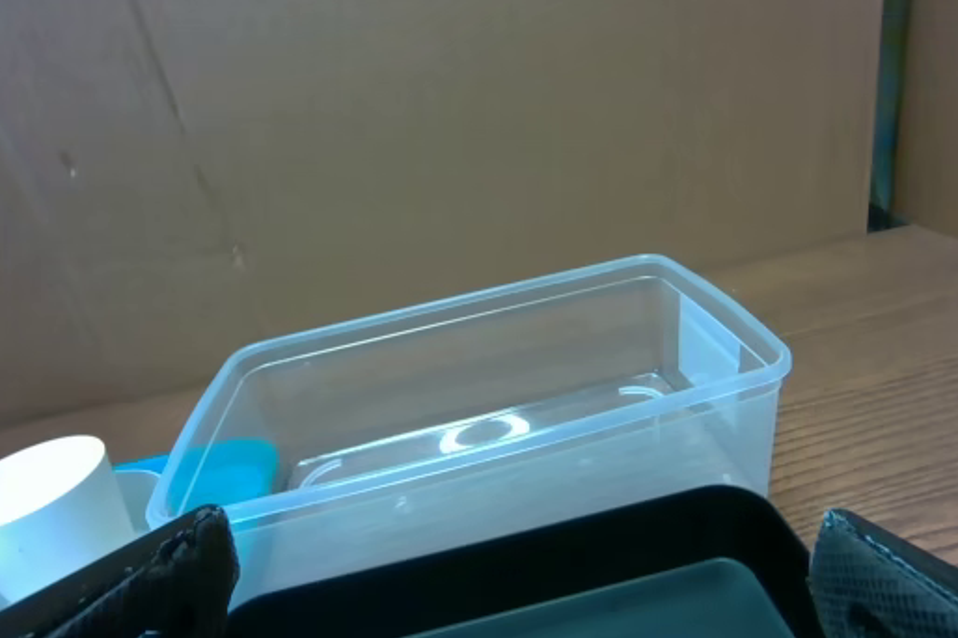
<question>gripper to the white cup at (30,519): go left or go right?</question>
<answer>To center on the white cup at (30,519), the arm must translate left.</answer>
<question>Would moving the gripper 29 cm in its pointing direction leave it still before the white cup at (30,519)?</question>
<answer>no</answer>
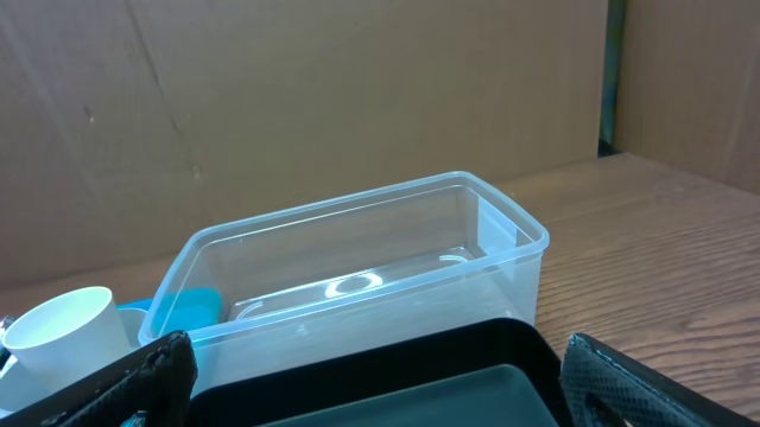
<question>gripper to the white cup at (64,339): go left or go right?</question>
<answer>To center on the white cup at (64,339), the arm must translate left.</answer>
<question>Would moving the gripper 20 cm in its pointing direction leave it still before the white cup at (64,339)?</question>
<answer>no</answer>
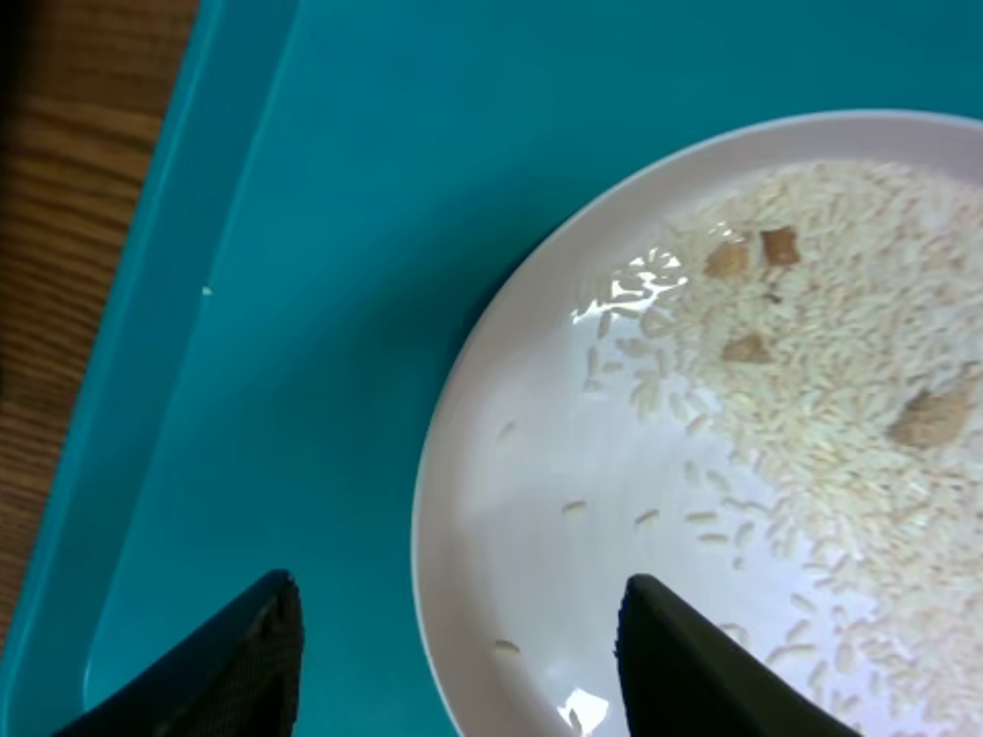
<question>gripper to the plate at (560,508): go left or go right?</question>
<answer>To center on the plate, the arm must translate right.</answer>
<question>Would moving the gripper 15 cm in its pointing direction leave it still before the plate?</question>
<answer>no</answer>
